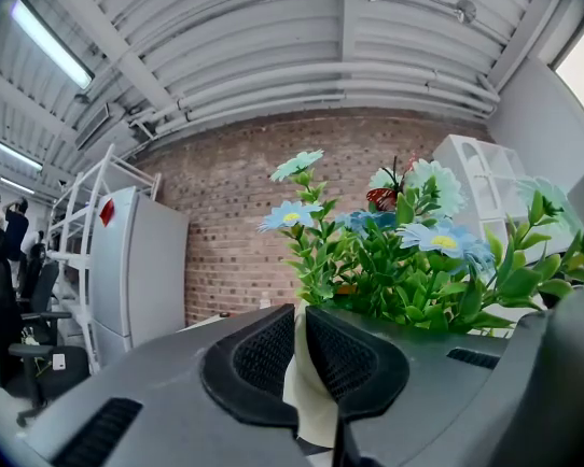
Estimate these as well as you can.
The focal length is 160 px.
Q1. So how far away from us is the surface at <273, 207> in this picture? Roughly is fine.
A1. about 120 centimetres

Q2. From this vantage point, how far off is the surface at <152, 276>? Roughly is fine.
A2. about 84 centimetres

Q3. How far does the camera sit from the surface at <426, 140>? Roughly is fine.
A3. about 109 centimetres

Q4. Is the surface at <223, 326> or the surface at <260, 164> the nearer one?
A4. the surface at <223, 326>

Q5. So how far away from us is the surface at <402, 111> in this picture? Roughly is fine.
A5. about 117 centimetres

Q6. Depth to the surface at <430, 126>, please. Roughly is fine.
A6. about 110 centimetres

